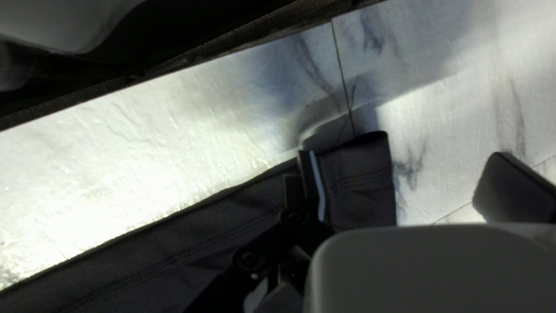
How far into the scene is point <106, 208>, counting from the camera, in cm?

About 14.1 cm from the camera.

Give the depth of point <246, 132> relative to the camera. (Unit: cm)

Approximately 15.4 cm.

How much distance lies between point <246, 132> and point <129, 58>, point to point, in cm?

I get 6.2 cm.

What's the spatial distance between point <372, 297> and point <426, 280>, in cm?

approx 1.2 cm

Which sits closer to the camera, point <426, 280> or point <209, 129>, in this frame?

Point <426, 280>.

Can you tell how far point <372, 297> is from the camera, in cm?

6.2 cm or so.

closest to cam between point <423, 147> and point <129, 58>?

I'd say point <129, 58>.

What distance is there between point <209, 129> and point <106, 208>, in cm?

approx 5.9 cm

